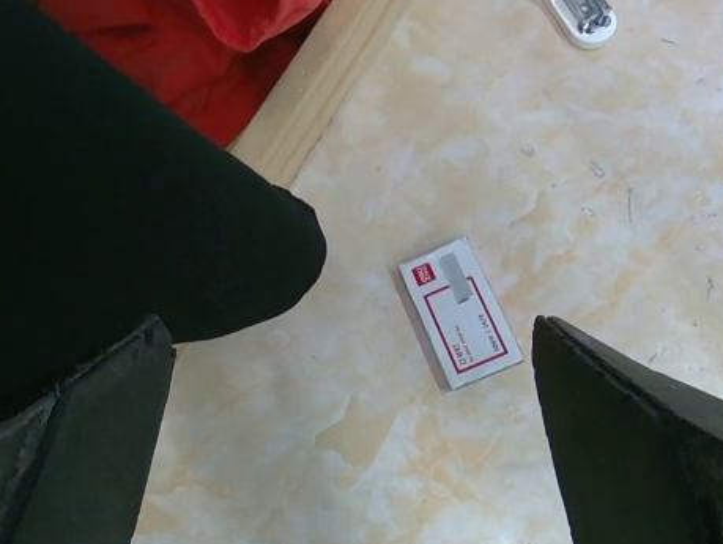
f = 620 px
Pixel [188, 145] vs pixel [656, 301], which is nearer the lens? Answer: Pixel [188, 145]
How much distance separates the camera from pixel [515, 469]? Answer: Roughly 29.6 cm
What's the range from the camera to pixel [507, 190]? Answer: Roughly 33.5 cm
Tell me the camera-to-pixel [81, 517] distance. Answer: Roughly 10.1 cm
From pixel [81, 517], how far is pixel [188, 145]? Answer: Roughly 7.8 cm
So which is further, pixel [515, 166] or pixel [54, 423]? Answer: Pixel [515, 166]
